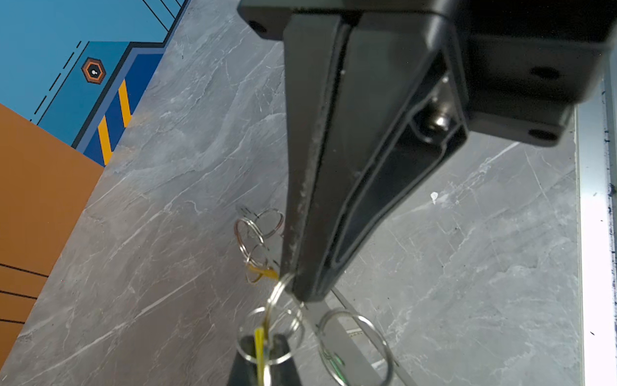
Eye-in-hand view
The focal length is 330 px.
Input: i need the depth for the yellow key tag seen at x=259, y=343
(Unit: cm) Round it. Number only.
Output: 9
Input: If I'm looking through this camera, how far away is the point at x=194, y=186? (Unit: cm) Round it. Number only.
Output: 51
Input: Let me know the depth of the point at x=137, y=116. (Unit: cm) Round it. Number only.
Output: 63
